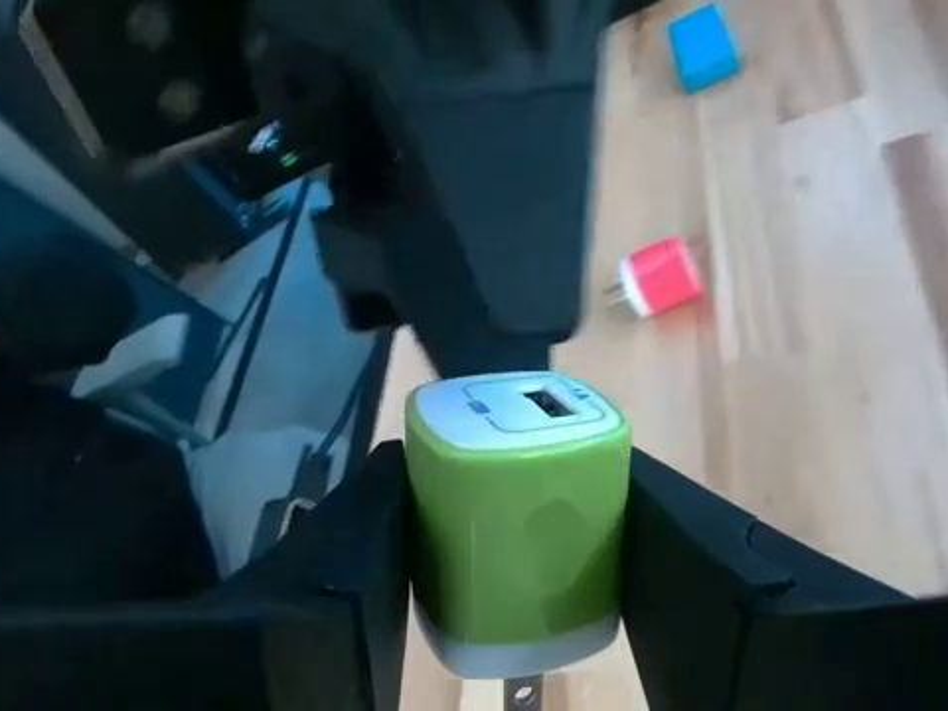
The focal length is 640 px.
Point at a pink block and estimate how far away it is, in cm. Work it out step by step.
Location: (664, 277)
Opposite edges: (621, 293), (693, 262)
Span in pixels = sqrt((693 - 621)^2 + (293 - 262)^2) = 78 px
True span ≈ 4.0 cm
Depth = focal length * true span / span in pixels = 640 * 4.0 / 78 = 32.8 cm
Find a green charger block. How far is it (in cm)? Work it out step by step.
Location: (518, 504)
Opposite edges: (415, 525), (623, 525)
Span in pixels = 623 - 415 = 208 px
True span ≈ 2.8 cm
Depth = focal length * true span / span in pixels = 640 * 2.8 / 208 = 8.6 cm
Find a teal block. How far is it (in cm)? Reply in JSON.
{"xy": [704, 44], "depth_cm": 42.4}
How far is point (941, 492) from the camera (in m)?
0.243
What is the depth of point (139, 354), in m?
1.021
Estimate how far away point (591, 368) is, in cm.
36.4
